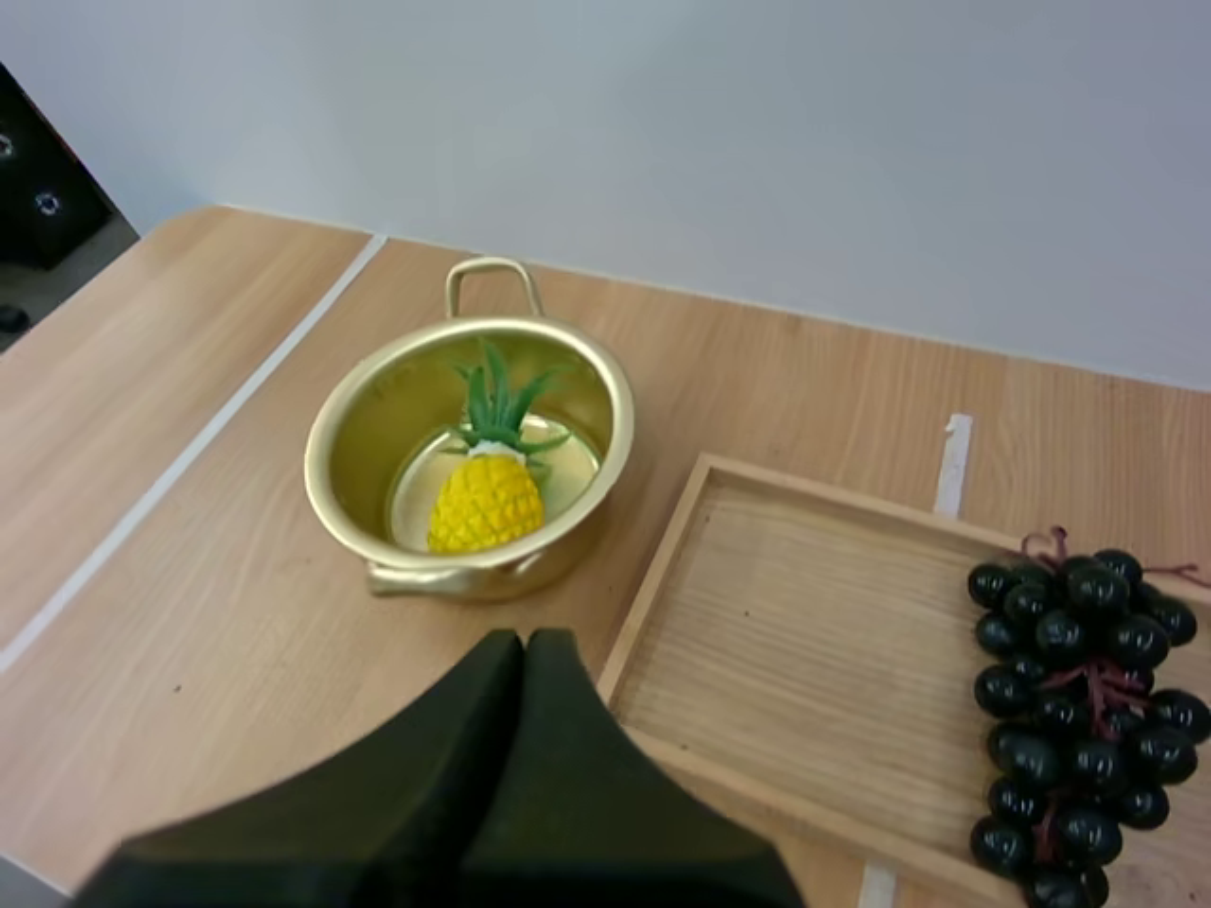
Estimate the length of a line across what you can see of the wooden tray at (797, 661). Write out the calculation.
Physical span ~ 15.4 cm
Opposite edges: (632, 605), (989, 719)
Apparent span = sqrt((989 - 632)**2 + (719 - 605)**2) = 375 px
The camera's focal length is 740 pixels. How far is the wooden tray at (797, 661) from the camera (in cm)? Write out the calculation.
Depth = focal length * physical span / apparent span = 740 * 15.4 / 375 = 30.4 cm
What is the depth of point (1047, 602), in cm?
29.0
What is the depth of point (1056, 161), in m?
0.371
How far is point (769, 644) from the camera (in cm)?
32.2
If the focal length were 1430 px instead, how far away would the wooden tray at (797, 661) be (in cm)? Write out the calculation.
Depth = focal length * physical span / apparent span = 1430 * 15.4 / 375 = 58.7 cm
